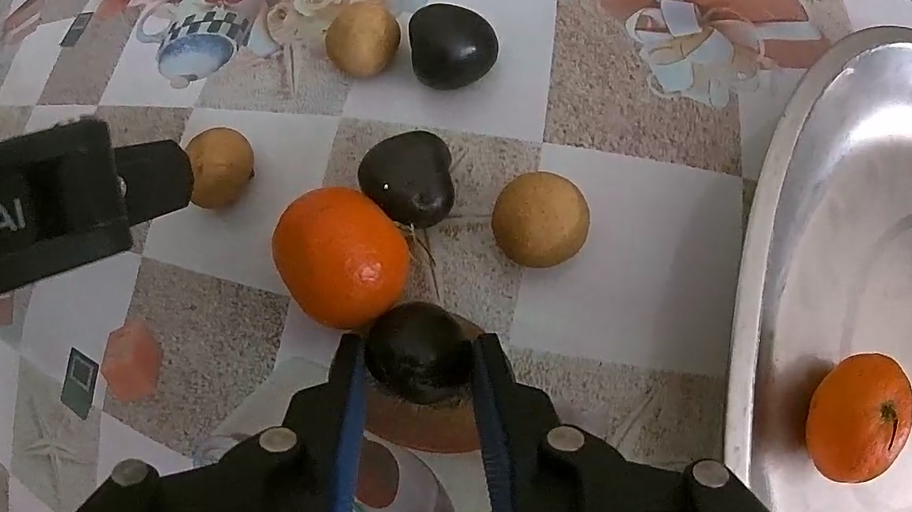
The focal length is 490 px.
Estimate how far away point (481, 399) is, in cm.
10.2
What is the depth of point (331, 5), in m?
0.18
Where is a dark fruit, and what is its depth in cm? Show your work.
Position in the image: (405, 171)
Edge pixels: (401, 133), (410, 225)
Size in the image = sqrt((410 - 401)^2 + (225 - 133)^2) = 92 px
Physical size: about 2.6 cm
Depth = focal length * physical size / size in the image = 490 * 2.6 / 92 = 13.8 cm
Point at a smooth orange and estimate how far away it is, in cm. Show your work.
Position in the image: (338, 253)
Edge pixels: (297, 198), (382, 312)
Size in the image = sqrt((382 - 297)^2 + (312 - 198)^2) = 142 px
Physical size: about 3.6 cm
Depth = focal length * physical size / size in the image = 490 * 3.6 / 142 = 12.4 cm
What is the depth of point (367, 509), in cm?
12.2
